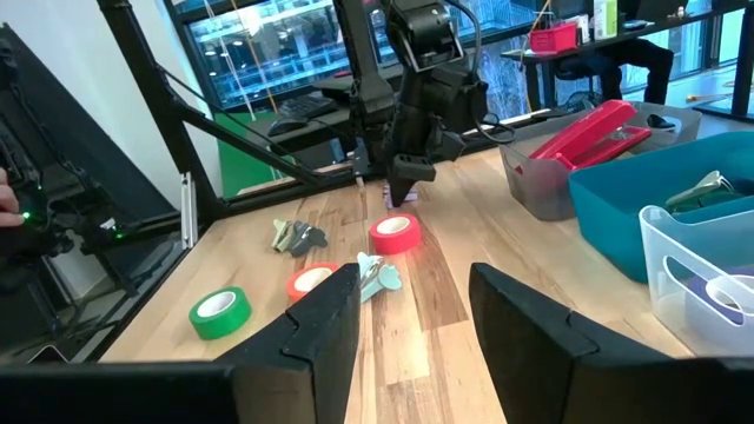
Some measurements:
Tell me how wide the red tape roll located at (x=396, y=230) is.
6 centimeters.
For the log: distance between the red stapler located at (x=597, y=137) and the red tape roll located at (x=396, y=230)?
28 centimeters.
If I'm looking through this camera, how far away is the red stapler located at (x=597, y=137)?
48 centimeters.
